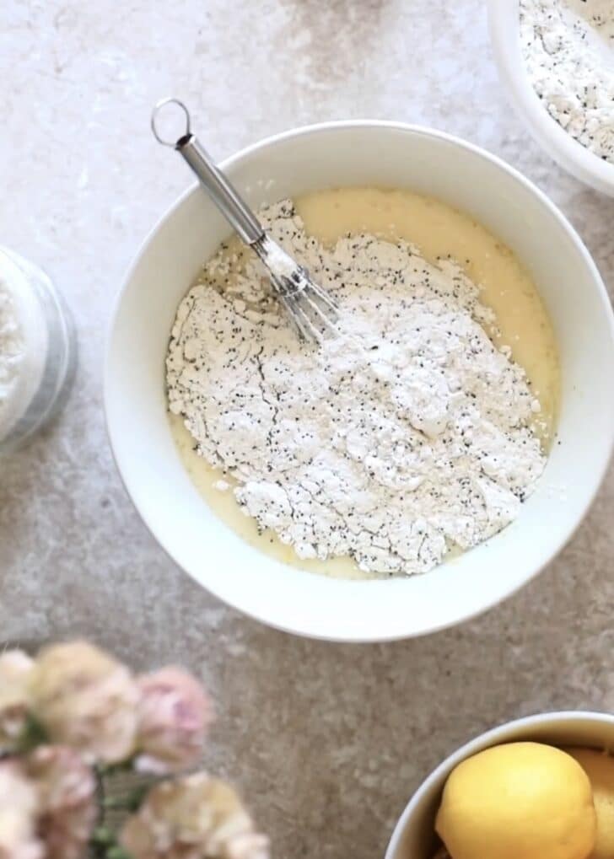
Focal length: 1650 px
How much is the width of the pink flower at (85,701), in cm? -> 4.5
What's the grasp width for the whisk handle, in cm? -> 1.1
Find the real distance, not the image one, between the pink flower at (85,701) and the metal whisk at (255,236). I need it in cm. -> 33.2
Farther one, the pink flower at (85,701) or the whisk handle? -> whisk handle
